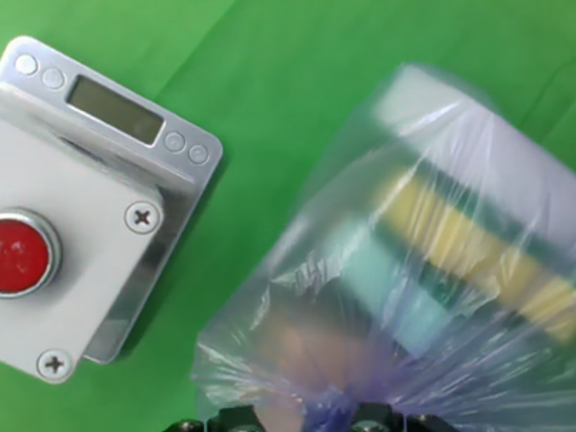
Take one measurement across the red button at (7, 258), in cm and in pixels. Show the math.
Physical size ≈ 2.4 cm
Opposite edges: (7, 220), (7, 294)
Size in pixels = 294 - 220 = 74 px
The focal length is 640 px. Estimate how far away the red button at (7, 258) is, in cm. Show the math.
Distance from the camera = focal length · physical size / size in pixels = 640 · 2.4 / 74 = 20.8 cm
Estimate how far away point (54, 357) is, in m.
0.226
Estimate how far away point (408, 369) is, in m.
0.261
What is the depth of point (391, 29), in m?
0.337
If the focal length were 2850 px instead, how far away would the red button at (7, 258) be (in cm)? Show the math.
Distance from the camera = focal length · physical size / size in pixels = 2850 · 2.4 / 74 = 92.4 cm
